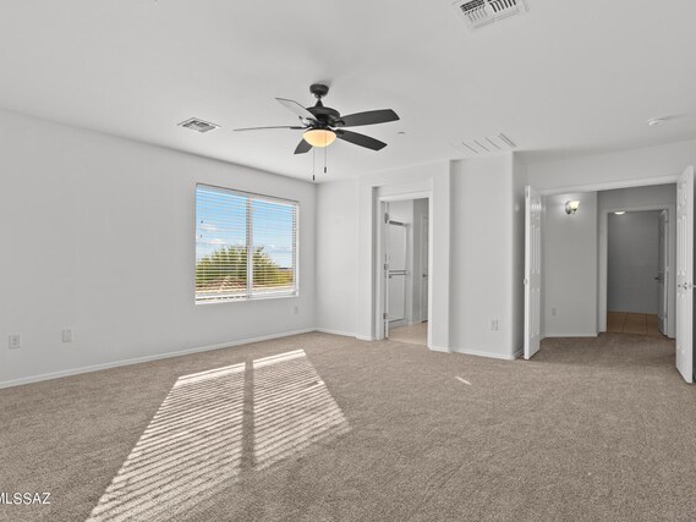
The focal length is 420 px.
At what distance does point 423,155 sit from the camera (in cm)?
531

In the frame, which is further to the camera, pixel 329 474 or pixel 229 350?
pixel 229 350

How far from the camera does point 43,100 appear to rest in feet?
11.5

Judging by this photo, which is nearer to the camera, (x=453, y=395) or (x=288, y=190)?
(x=453, y=395)

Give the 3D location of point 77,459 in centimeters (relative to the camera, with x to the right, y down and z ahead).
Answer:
(-154, 113, 235)

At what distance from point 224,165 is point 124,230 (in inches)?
63.4

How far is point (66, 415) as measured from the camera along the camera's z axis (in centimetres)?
303

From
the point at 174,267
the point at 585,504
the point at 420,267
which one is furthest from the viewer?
the point at 420,267

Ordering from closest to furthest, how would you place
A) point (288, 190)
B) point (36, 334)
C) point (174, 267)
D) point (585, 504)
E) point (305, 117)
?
point (585, 504) → point (305, 117) → point (36, 334) → point (174, 267) → point (288, 190)

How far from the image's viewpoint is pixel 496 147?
4907 mm

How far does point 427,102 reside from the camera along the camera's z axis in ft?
11.6

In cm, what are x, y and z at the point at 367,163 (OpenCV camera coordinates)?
(26, -130, 562)

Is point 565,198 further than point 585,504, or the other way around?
point 565,198

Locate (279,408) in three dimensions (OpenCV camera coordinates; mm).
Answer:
(-528, 1137, 3223)

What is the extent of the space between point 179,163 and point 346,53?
3.11 metres

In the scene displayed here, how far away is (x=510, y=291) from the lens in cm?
514

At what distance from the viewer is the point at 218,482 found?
2127mm

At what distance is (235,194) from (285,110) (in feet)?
7.72

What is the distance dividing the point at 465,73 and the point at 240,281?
158 inches

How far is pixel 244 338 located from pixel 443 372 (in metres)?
2.83

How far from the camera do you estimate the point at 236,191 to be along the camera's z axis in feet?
18.9

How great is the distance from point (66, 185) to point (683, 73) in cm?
530

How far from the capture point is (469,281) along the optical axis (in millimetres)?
5445
